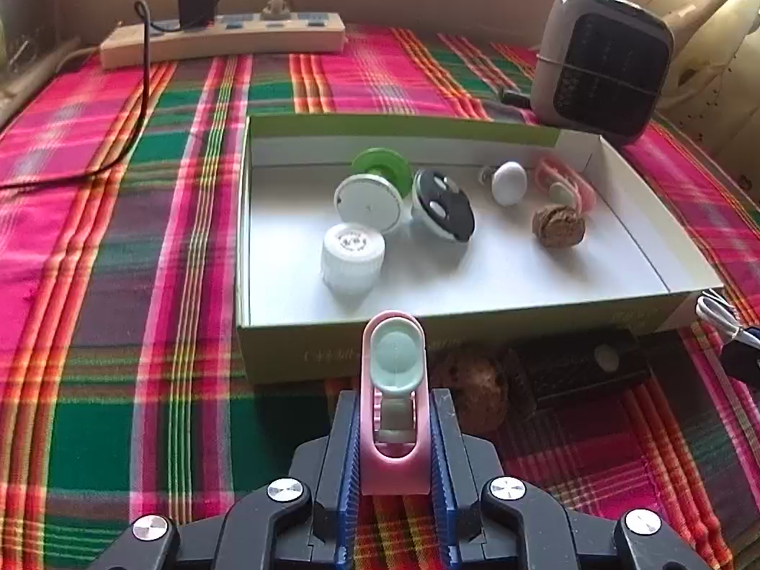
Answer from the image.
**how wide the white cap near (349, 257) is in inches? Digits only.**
1.0

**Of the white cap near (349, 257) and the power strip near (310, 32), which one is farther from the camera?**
power strip

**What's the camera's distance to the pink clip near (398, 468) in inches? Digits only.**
3.9

